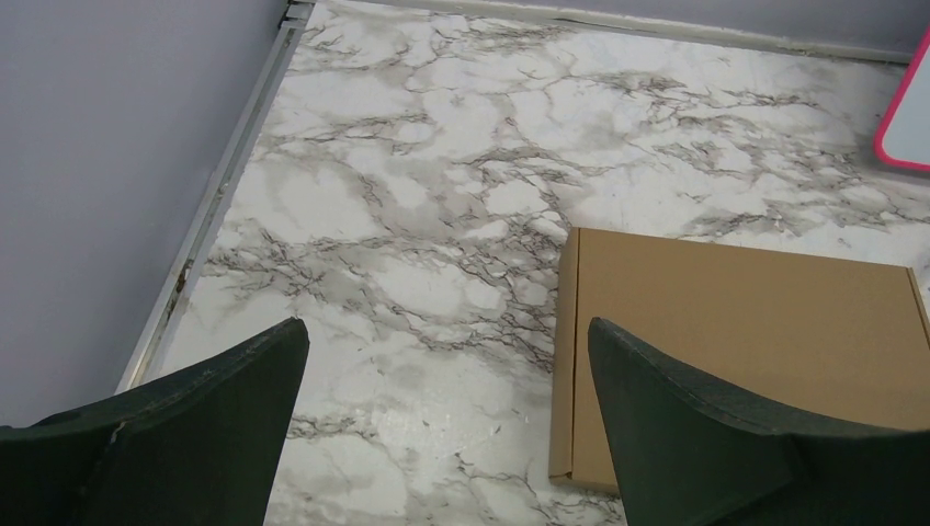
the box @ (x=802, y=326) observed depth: 33.8 centimeters
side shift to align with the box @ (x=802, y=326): right 24.7 centimeters
